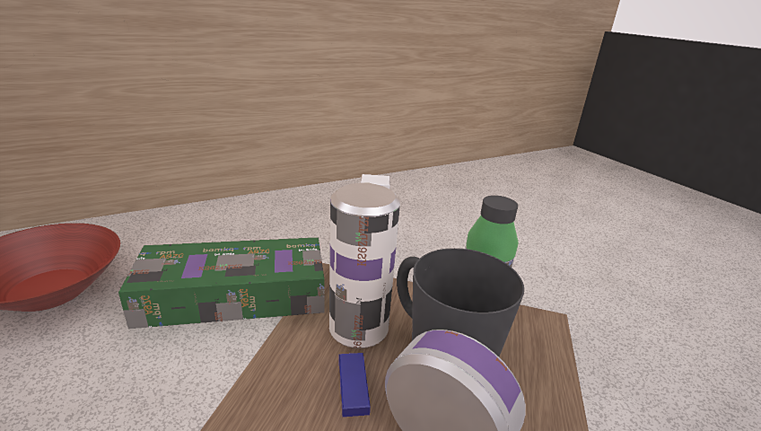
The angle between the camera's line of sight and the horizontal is 27°.
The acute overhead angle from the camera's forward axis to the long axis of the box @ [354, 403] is 10°.
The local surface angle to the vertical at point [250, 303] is 0°.
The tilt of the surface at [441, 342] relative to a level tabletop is 19°.
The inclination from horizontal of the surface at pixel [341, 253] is 90°.
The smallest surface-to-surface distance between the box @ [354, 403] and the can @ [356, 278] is 1.0 cm.
